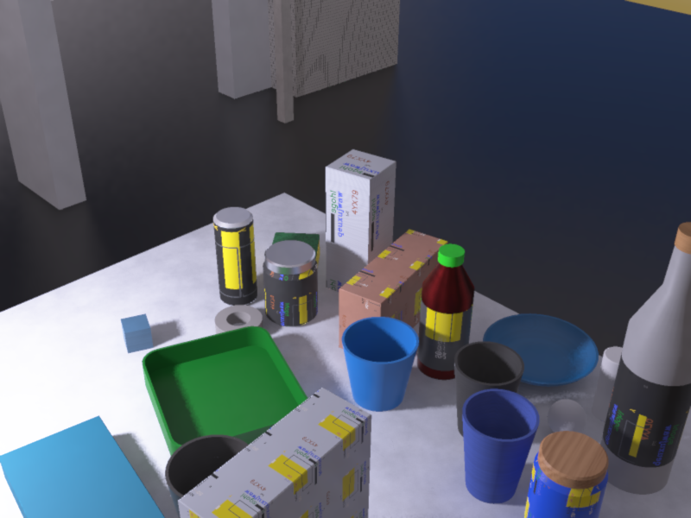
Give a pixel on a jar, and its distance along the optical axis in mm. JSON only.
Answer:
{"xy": [290, 283], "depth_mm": 1079}

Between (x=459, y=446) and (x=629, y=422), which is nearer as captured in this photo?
(x=629, y=422)

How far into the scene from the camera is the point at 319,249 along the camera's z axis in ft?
4.13

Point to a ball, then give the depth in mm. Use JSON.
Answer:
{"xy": [567, 416], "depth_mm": 927}

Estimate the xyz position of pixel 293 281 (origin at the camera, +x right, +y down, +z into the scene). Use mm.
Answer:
(-68, 30, 1078)

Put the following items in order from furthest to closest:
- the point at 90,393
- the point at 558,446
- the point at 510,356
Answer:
the point at 90,393 → the point at 510,356 → the point at 558,446

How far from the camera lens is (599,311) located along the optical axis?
7.942 ft

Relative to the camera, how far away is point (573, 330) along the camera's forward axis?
3.560 ft

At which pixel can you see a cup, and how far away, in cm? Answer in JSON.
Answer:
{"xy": [379, 346], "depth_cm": 101.7}

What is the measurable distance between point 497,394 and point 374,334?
19.4 cm

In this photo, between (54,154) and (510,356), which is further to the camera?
(54,154)

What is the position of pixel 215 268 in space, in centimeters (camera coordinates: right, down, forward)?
(-19.4, 1.5, 124.4)

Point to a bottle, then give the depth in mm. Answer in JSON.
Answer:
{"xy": [445, 314], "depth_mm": 981}

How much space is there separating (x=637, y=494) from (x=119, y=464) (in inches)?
21.46

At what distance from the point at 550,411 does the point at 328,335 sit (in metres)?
0.31

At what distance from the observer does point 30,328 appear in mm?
1116

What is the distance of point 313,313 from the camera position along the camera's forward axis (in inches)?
44.29

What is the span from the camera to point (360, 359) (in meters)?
0.94

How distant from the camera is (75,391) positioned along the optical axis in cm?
101.0

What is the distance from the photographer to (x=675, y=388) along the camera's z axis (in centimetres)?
80.2

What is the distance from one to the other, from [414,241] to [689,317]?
0.43 metres
